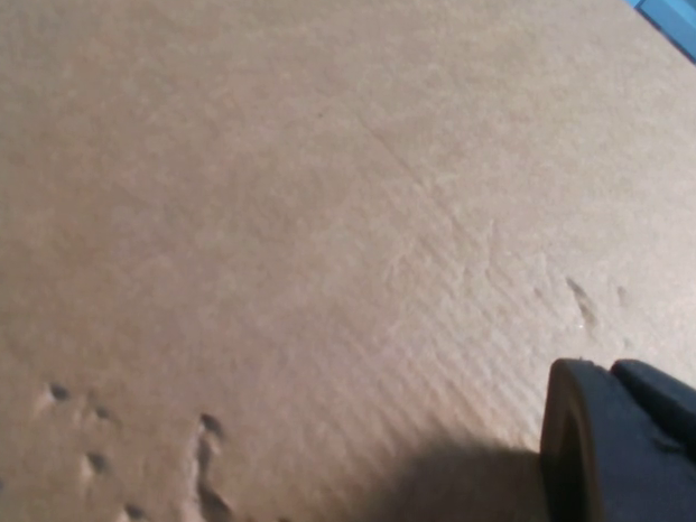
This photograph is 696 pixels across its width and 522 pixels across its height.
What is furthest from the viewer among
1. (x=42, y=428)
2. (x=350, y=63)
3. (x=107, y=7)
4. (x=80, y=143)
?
(x=350, y=63)

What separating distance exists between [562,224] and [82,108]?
0.339ft

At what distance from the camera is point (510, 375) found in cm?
12.3

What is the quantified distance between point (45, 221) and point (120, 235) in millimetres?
11

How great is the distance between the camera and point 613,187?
0.174 metres

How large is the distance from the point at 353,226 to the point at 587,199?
6.8cm

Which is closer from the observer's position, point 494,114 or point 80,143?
point 80,143

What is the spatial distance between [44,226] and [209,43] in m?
0.058

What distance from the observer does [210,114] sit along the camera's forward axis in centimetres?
13.0

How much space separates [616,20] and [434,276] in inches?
5.78

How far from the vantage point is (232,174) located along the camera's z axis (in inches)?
4.86

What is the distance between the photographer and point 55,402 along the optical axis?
0.088 m

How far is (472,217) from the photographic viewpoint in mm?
145

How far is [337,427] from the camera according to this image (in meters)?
0.103

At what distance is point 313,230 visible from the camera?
4.87 inches

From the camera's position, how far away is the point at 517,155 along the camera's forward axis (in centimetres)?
16.4

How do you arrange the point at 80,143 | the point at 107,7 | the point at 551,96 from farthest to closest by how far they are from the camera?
the point at 551,96 → the point at 107,7 → the point at 80,143

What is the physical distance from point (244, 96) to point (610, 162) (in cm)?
9.9

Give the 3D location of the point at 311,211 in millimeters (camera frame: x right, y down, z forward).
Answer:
(-7, -9, 126)

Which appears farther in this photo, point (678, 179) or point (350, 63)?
point (678, 179)

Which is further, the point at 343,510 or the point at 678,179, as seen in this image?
the point at 678,179

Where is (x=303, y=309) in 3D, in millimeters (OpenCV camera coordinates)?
(-7, 8, 112)

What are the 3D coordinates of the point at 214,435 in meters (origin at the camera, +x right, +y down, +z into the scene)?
(-0.018, 0.024, 0.094)
